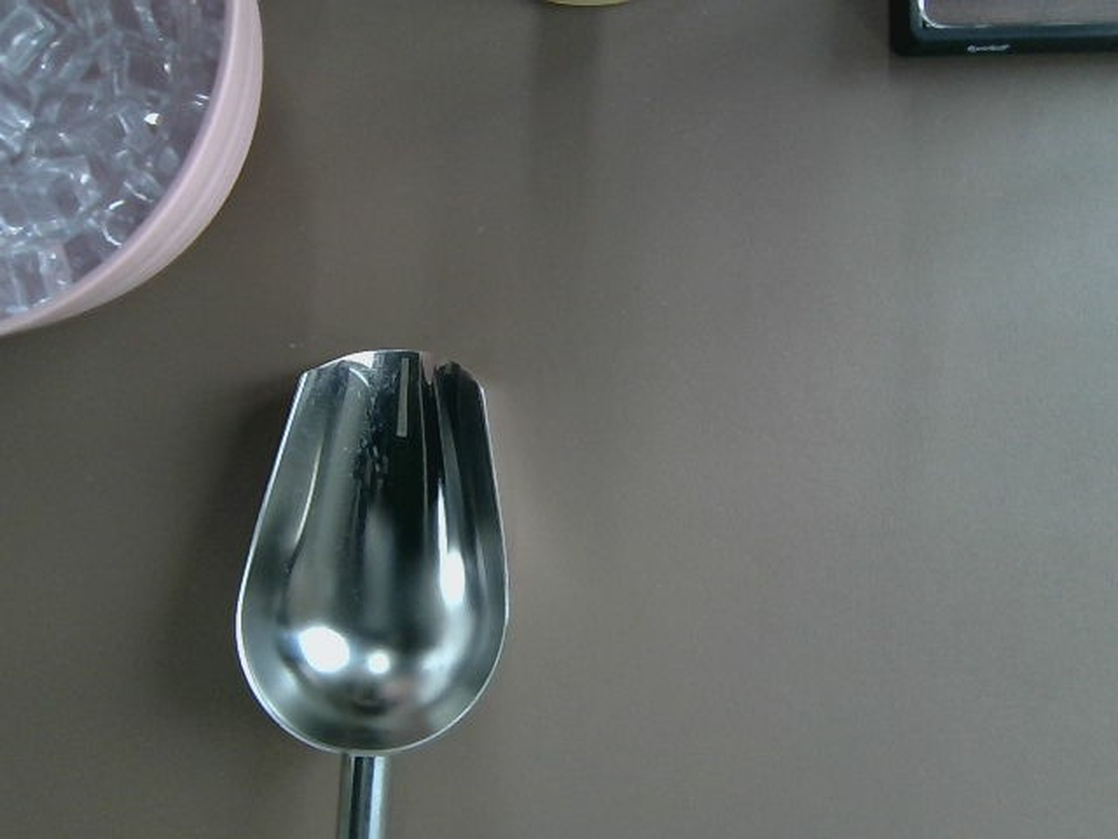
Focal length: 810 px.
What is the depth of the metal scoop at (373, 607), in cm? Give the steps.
True size ~ 14.7 cm
Edge pixels: (339, 752), (431, 366)
Size in the image = sqrt((431 - 339)**2 + (752 - 366)**2) = 397 px
Depth = focal length * true size / size in the image = 810 * 14.7 / 397 = 30.0 cm
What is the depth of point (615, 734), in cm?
33.5
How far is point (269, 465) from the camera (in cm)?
33.2
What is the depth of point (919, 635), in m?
0.33
